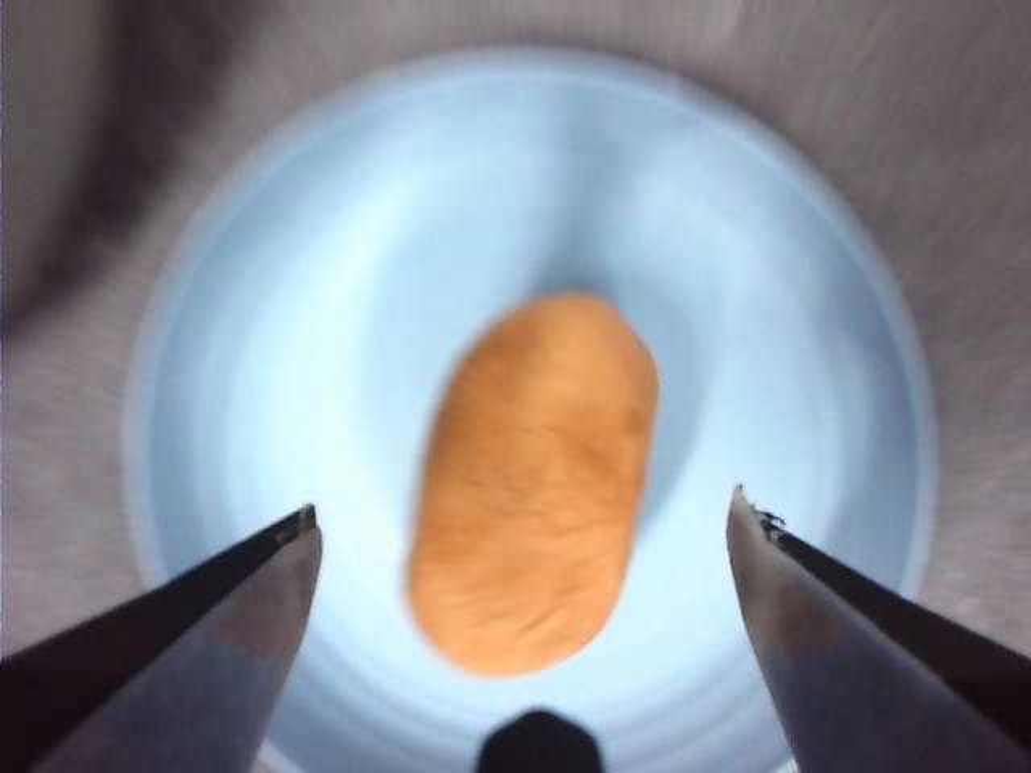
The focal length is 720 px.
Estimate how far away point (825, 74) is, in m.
0.192
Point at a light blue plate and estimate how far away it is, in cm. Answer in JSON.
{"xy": [322, 242], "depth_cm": 19.4}
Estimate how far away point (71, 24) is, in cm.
16.2
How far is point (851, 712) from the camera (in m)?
0.094
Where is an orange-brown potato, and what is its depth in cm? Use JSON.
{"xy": [535, 480], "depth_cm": 14.9}
